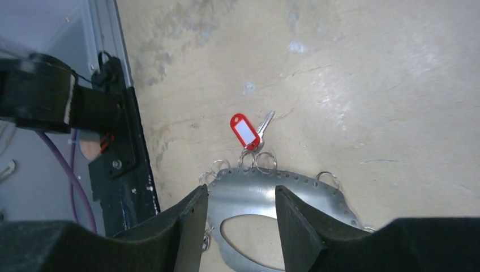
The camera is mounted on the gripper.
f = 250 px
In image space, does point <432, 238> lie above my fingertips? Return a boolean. false
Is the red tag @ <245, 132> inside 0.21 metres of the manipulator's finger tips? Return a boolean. true
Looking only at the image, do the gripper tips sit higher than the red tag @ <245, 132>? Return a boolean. false
